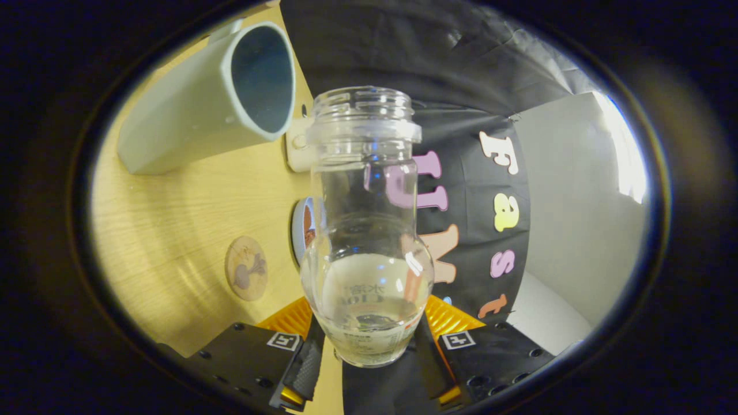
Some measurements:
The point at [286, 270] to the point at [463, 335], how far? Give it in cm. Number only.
33.2
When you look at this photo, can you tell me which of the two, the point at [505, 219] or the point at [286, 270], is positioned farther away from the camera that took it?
point at [505, 219]
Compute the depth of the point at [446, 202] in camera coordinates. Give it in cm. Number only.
94.6
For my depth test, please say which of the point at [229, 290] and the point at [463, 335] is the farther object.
point at [229, 290]
